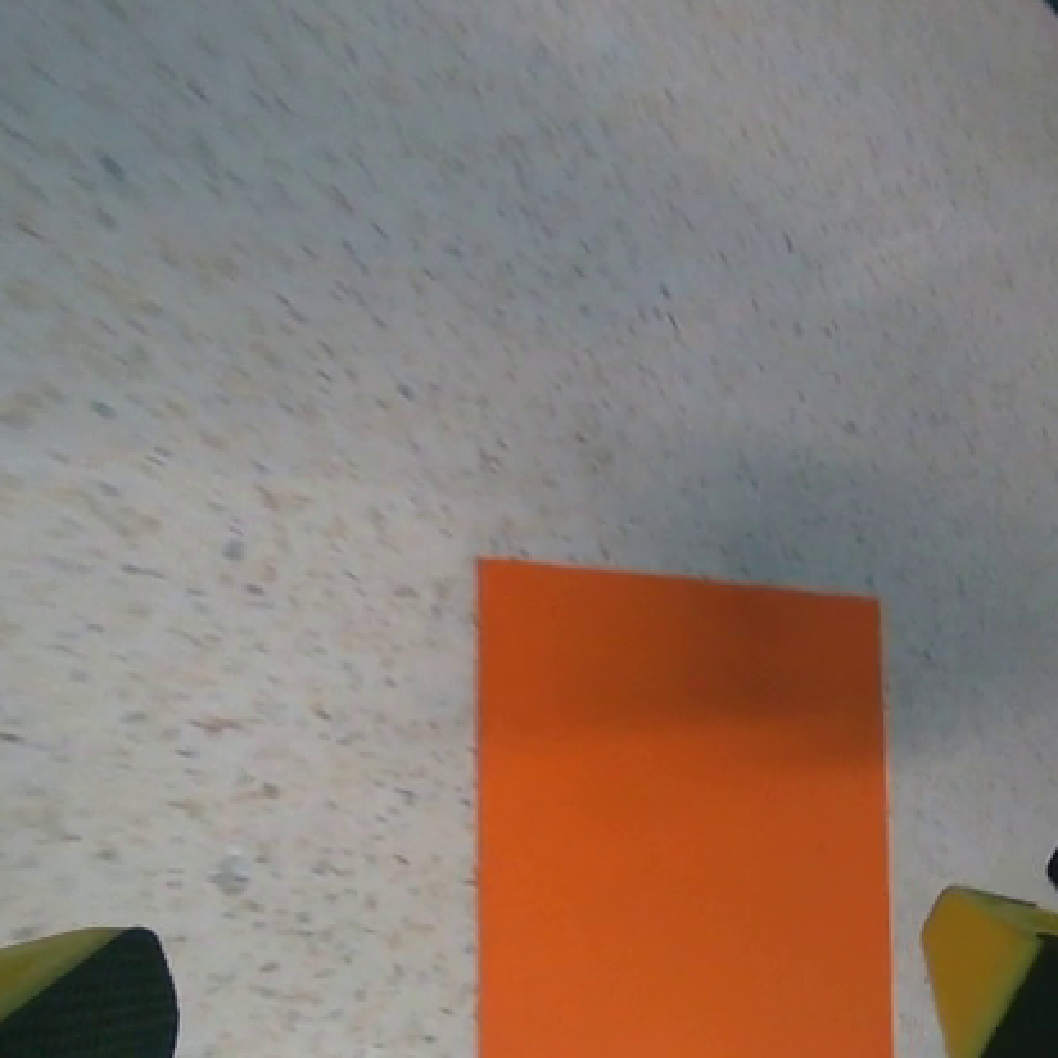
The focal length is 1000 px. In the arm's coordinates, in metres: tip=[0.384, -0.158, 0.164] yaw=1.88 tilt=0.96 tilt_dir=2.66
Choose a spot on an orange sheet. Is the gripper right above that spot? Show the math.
Orange sheet: pixel (686, 846)
Going straight down, the gripper lands at: (105, 858)
Error right in the picture ~ 0.172 m
Error up in the picture ~ -0.007 m
Picture right, in the arm's axes = (cos(yaw), sin(yaw)) = (cos(1.88), sin(1.88)) = (-0.304, 0.953)
Picture up, in the arm's axes = (-sin(yaw), cos(yaw)) = (-0.953, -0.304)
Move = error right * picture right + error up * picture up = 0.172 * (-0.304, 0.953) + (-0.007) * (-0.953, -0.304) = (-0.046, 0.166) m
Target = tip + move = (0.384, -0.158) + (-0.046, 0.166) = (0.338, 0.008) m
Distance to move = sqrt((-0.046)**2 + 0.166**2) = 0.172 m
Lined up (within 0.02 m)? 0.172 >= 0.02, so no
